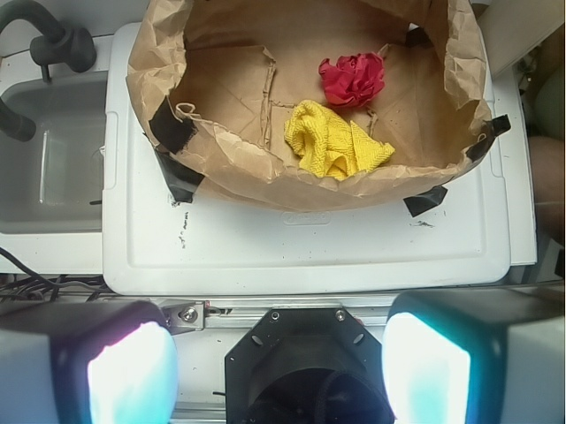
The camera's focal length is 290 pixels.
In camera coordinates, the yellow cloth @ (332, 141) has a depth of 0.27 meters.
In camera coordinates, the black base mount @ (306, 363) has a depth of 0.20 meters.
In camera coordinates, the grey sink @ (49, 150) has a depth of 0.33 meters.
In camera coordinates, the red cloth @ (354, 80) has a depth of 0.26 meters.
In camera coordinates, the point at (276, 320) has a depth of 0.27 meters.
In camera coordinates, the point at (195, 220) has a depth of 0.30 meters.
